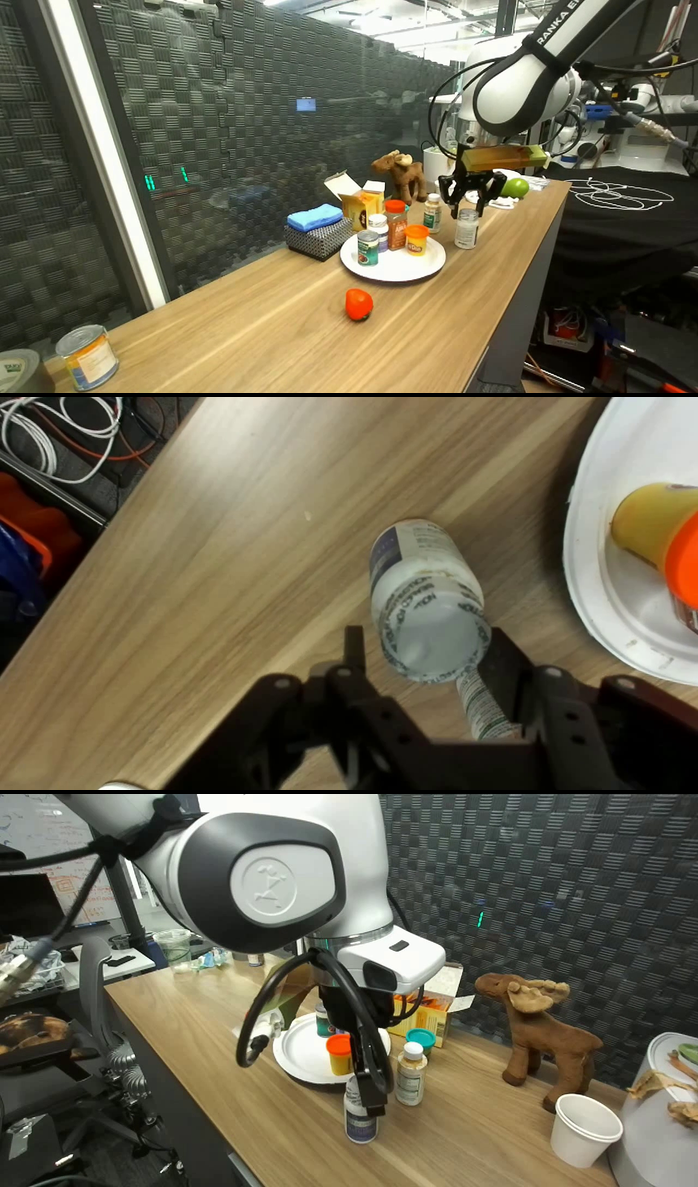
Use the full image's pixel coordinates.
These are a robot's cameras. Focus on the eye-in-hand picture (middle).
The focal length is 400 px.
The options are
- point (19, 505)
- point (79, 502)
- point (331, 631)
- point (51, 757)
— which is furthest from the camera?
point (79, 502)

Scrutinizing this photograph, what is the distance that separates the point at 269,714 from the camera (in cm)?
10.2

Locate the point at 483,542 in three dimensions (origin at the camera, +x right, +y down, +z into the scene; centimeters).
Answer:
(7.1, -2.9, 21.3)

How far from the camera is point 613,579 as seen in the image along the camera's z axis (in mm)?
211

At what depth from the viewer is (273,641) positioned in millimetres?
246

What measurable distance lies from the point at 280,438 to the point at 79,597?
155 millimetres

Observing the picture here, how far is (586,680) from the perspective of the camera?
251 mm

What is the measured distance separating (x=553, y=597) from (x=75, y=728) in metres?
0.327

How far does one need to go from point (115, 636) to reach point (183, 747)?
97 millimetres

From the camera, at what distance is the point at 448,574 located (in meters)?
0.150

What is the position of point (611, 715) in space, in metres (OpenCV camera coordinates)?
(0.074, 0.034, 0.113)

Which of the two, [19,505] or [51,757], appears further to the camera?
[19,505]

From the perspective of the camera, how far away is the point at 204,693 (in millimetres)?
266

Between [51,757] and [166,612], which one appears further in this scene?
[51,757]

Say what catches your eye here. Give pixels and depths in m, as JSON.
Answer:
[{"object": "upright white bottle", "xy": [431, 560], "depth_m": 0.154}]

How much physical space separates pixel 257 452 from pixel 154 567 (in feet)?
0.293

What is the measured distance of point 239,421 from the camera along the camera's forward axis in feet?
0.629

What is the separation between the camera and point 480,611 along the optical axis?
0.140 metres
